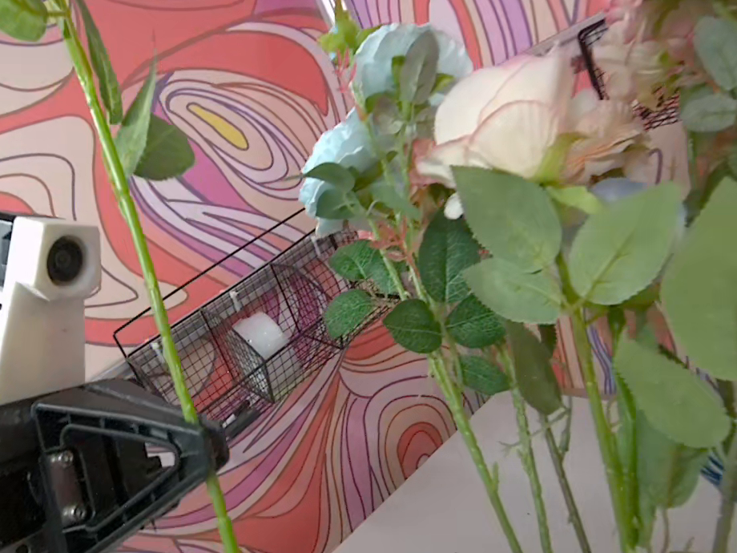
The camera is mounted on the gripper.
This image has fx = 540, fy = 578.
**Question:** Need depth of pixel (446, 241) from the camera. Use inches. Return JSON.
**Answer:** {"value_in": 12.8}

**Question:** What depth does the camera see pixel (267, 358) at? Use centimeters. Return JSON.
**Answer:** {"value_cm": 60.8}

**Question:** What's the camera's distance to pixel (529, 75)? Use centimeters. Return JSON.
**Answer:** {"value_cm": 26.5}

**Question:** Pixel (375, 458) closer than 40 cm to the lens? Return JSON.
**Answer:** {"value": false}

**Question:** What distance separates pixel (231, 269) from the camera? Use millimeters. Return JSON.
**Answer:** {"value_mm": 766}

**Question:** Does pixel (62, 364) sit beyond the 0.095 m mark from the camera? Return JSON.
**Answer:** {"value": true}

